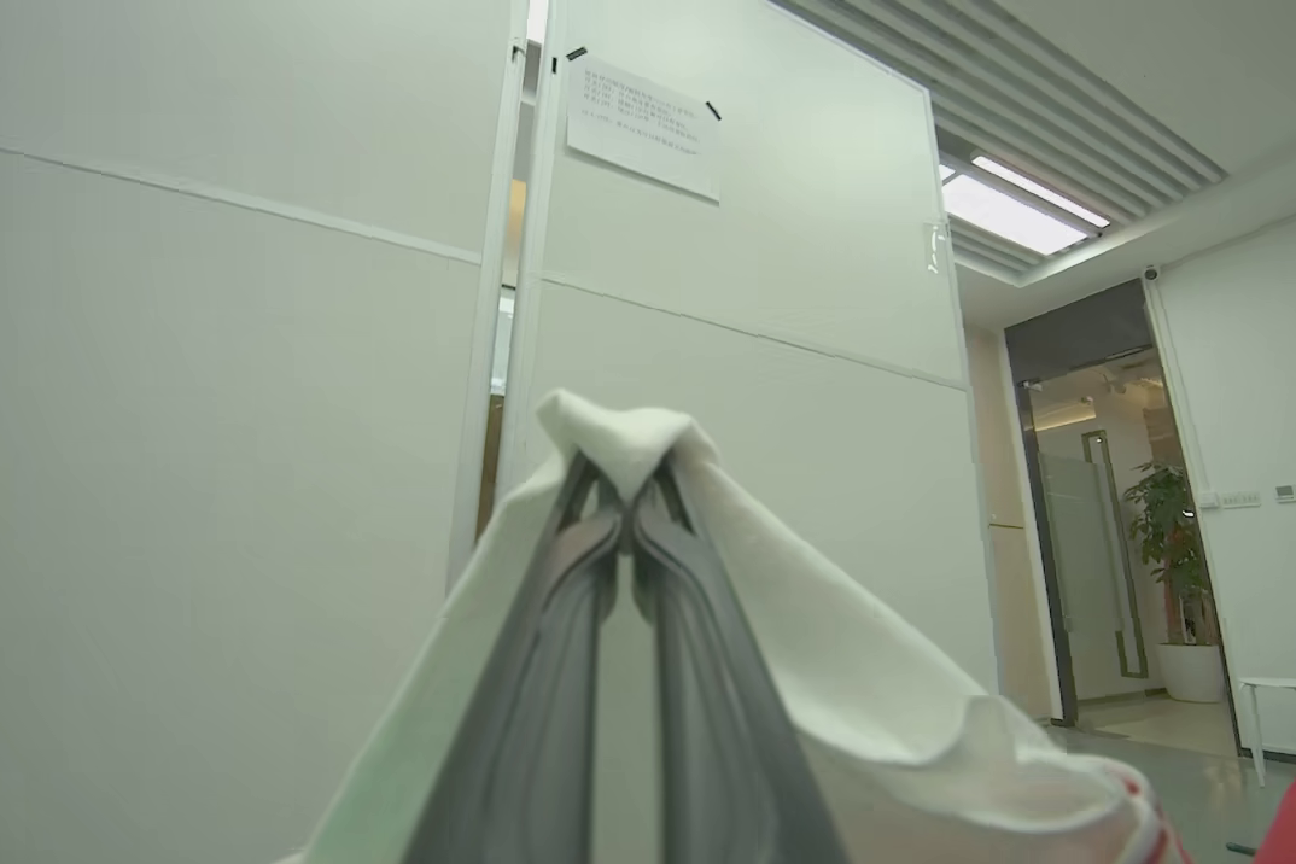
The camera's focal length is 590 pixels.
Prompt: Need to know the nearer one: the potted plant or the paper notice.
Response: The paper notice is in front.

Prompt: How far is the paper notice located from the potted plant (feet)?
Response: ~14.2ft

